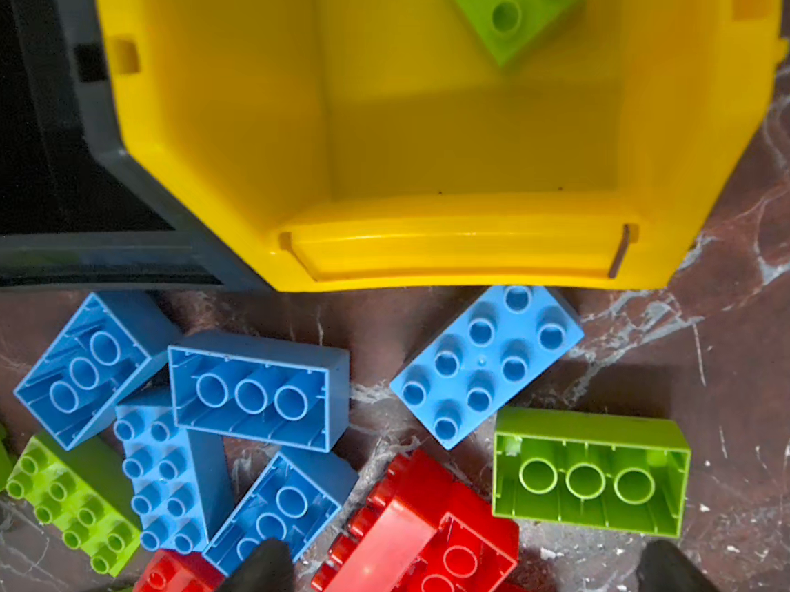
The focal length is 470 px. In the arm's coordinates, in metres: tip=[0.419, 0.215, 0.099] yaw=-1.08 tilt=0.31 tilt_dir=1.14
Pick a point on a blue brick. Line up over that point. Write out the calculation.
Blue brick: at (106, 353)
Spot straight below the gripper: (502, 401)
Error right in the image ≈ -0.159 m
Error up in the image ≈ 0.007 m
Image right, in the arm's axes = (cos(yaw), sin(yaw)) = (cos(-1.08), sin(-1.08)) = (0.471, -0.882)
Image up, in the arm's axes = (-sin(yaw), cos(yaw)) = (0.882, 0.471)
Move = error right × image right + error up × image up = -0.159 × (0.471, -0.882) + 0.007 × (0.882, 0.471) = (-0.069, 0.144) m
Goal = tip + move = (0.419, 0.215) + (-0.069, 0.144) = (0.350, 0.359) m
Length of the move = √((-0.069)² + 0.144²) = 0.160 m
Lined up before moving (within 0.02 m)? 0.160 ≥ 0.02, so no
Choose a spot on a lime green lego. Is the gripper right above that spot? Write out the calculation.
Lime green lego: at (589, 471)
Spot straight below the gripper: (502, 401)
Error right in the image ≈ 0.031 m
Error up in the image ≈ -0.025 m
Image right, in the arm's axes = (cos(yaw), sin(yaw)) = (cos(-1.08), sin(-1.08)) = (0.471, -0.882)
Image up, in the arm's axes = (-sin(yaw), cos(yaw)) = (0.882, 0.471)
Move = error right × image right + error up × image up = 0.031 × (0.471, -0.882) + (-0.025) × (0.882, 0.471) = (-0.007, -0.039) m
Goal = tip + move = (0.419, 0.215) + (-0.007, -0.039) = (0.412, 0.176) m
Length of the move = √((-0.007)² + (-0.039)²) = 0.040 m
Lined up (within 0.02 m)? 0.040 ≥ 0.02, so no
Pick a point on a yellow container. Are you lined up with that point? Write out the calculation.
Yellow container: at (322, 111)
Spot straight below the gripper: (502, 401)
Error right in the image ≈ -0.066 m
Error up in the image ≈ 0.092 m
Image right, in the arm's axes = (cos(yaw), sin(yaw)) = (cos(-1.08), sin(-1.08)) = (0.471, -0.882)
Image up, in the arm's axes = (-sin(yaw), cos(yaw)) = (0.882, 0.471)
Move = error right × image right + error up × image up = -0.066 × (0.471, -0.882) + 0.092 × (0.882, 0.471) = (0.050, 0.102) m
Goal = tip + move = (0.419, 0.215) + (0.050, 0.102) = (0.469, 0.317) m
Length of the move = √(0.050² + 0.102²) = 0.114 m
Lined up (within 0.02 m)? 0.114 ≥ 0.02, so no
